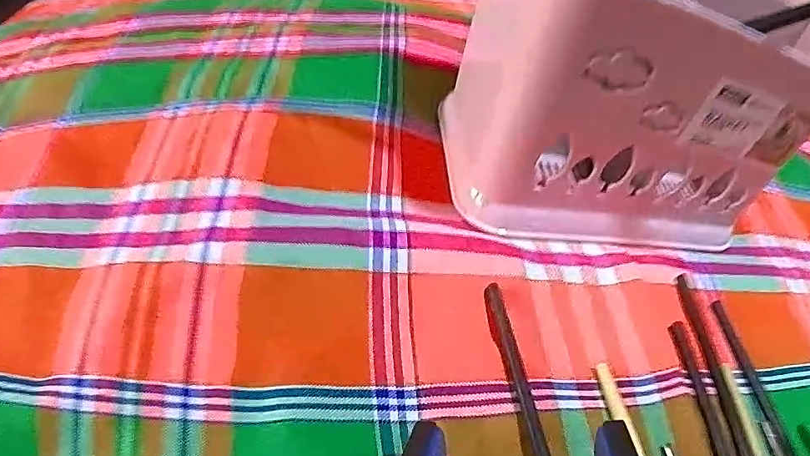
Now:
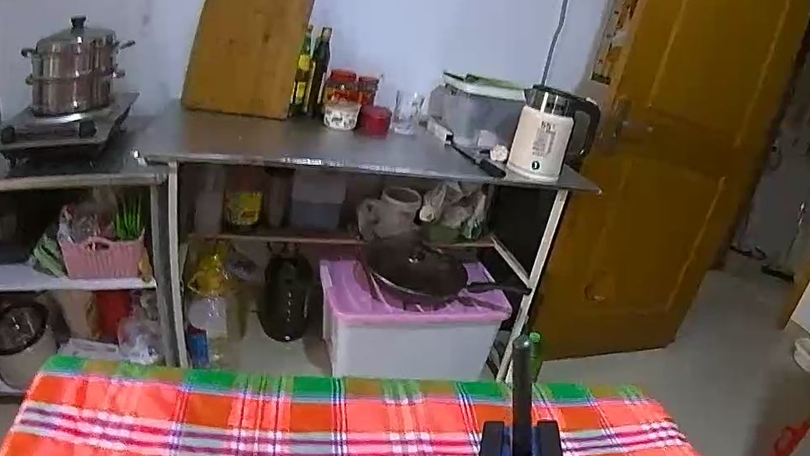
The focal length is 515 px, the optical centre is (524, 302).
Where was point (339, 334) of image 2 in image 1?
hidden
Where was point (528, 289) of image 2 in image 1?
hidden
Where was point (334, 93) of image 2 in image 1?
out of view
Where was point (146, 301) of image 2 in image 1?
hidden
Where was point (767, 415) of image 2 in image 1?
out of view
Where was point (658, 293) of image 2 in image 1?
hidden
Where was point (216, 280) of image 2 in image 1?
hidden
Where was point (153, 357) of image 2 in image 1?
hidden
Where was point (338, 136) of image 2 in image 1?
out of view
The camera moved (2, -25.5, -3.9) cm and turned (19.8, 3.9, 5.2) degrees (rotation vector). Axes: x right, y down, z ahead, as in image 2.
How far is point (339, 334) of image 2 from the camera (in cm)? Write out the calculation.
Match in image 1: hidden, so can't triangulate
Estimated depth ≈ 131.2 cm
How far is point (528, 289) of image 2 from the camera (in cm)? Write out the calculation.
Match in image 1: hidden, so can't triangulate
Estimated depth ≈ 157.5 cm
